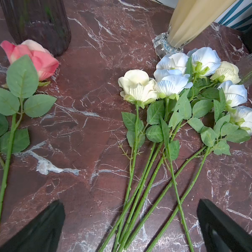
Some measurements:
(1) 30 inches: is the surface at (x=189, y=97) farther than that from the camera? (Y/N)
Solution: N
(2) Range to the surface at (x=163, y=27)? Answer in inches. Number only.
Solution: 16.5
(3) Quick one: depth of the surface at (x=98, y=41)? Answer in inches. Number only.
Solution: 13.3
